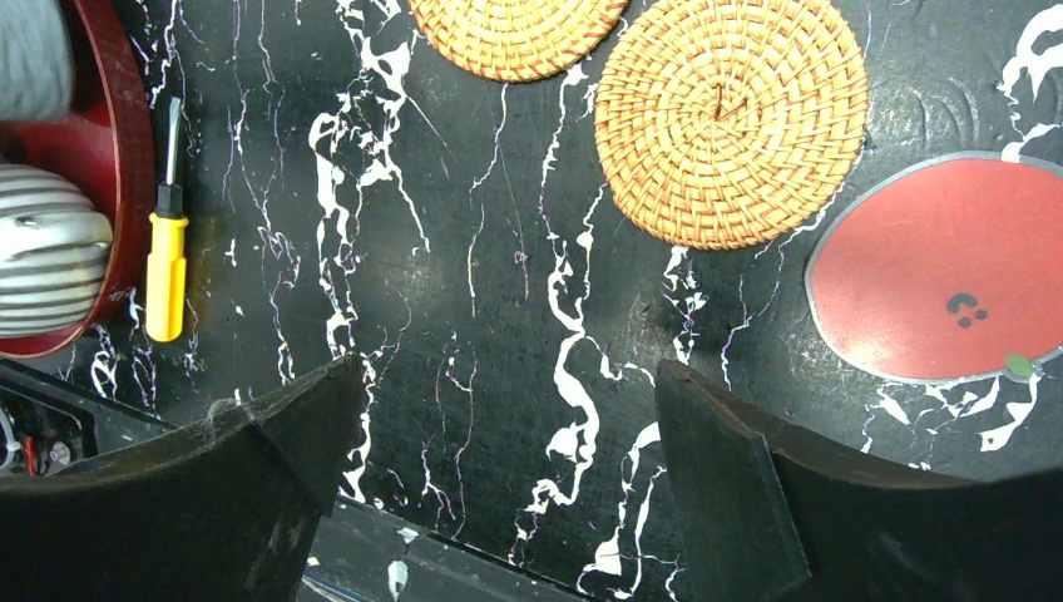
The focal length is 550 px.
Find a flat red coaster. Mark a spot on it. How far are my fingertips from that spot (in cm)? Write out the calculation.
Where the fingertips would meet: at (503, 371), depth: about 14.9 cm
Flat red coaster: at (934, 271), depth: about 19.1 cm
Ahead = object depth - fingertip depth = 19.1 - 14.9 = 4.2 cm
Right of the fingertips: about 15.0 cm
Down from the fingertips: about -3.0 cm
Distance = sqrt(ahead^2 + right^2 + down^2) = sqrt(4.2^2 + 15.0^2 + (-3.0)^2) = 15.9 cm
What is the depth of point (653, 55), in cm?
20.7
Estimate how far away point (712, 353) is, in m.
0.227
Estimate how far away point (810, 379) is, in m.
0.215
